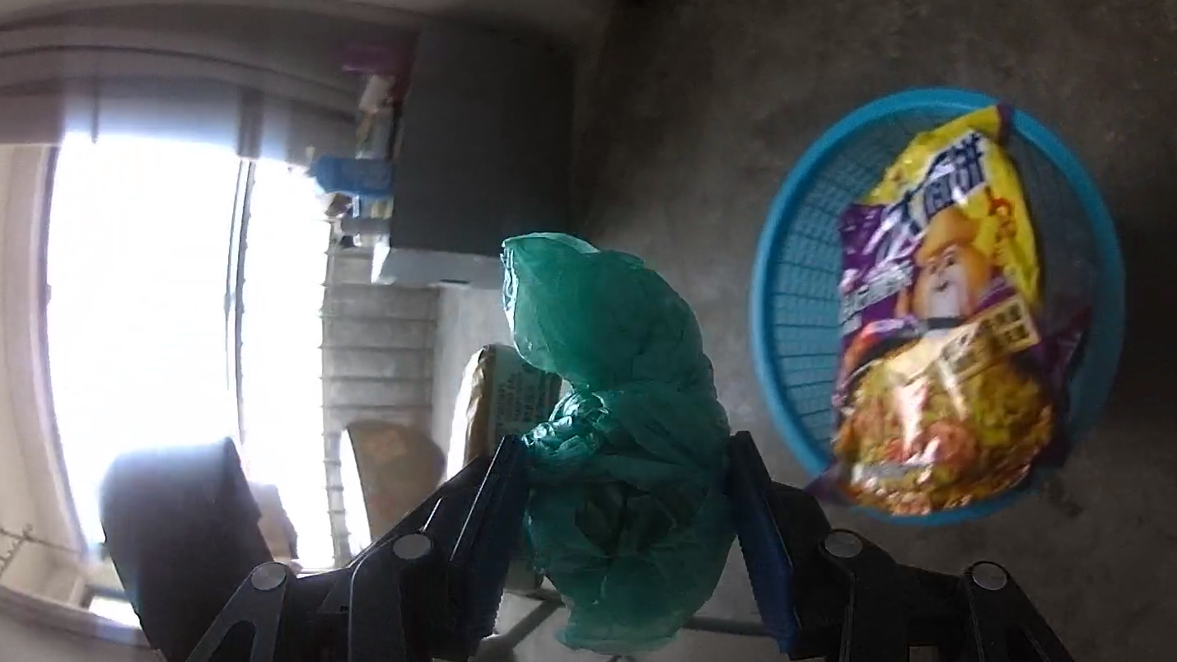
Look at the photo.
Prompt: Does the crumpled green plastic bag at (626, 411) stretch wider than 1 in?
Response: Yes.

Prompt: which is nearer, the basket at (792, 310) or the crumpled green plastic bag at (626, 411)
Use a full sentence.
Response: Checking the basket at (792, 310) against the crumpled green plastic bag at (626, 411), the one with less depth is the crumpled green plastic bag.

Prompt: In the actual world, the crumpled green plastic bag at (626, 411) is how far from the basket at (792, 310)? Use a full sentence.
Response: The 3D distance between the crumpled green plastic bag at (626, 411) and the basket at (792, 310) comes to 282 mm.

